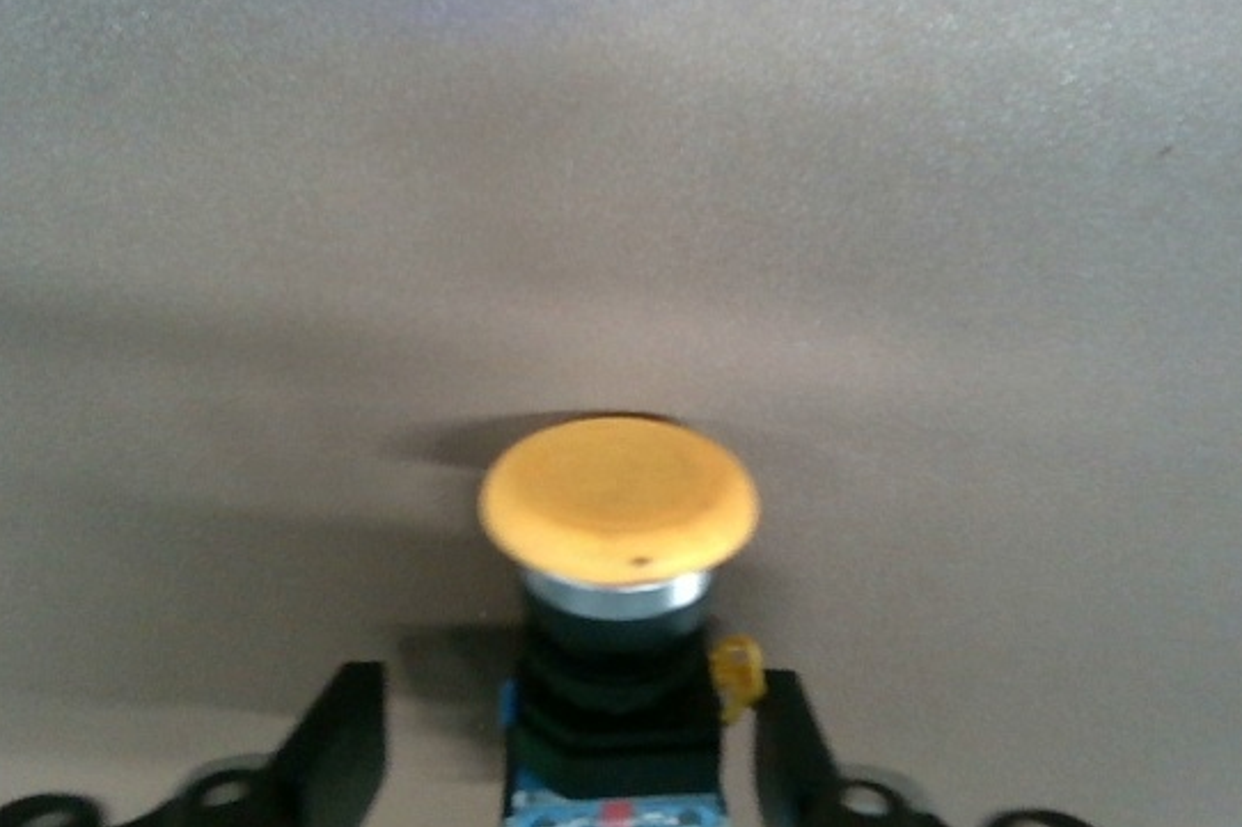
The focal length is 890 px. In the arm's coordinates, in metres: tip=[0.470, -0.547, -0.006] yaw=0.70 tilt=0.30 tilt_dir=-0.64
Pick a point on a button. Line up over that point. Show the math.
Button: at (617, 603)
Going straight down, the gripper lands at: (567, 739)
Error right in the picture ≈ 0.008 m
Error up in the picture ≈ 0.053 m
Picture right, in the arm's axes = (cos(yaw), sin(yaw)) = (cos(0.70), sin(0.70)) = (0.765, 0.644)
Picture up, in the arm's axes = (-sin(yaw), cos(yaw)) = (-0.644, 0.765)
Move = error right × picture right + error up × picture up = 0.008 × (0.765, 0.644) + 0.053 × (-0.644, 0.765) = (-0.028, 0.046) m
Goal = tip + move = (0.470, -0.547) + (-0.028, 0.046) = (0.442, -0.501) m
Length of the move = √((-0.028)² + 0.046²) = 0.054 m
Already lined up (within 0.02 m)? 0.054 ≥ 0.02, so no
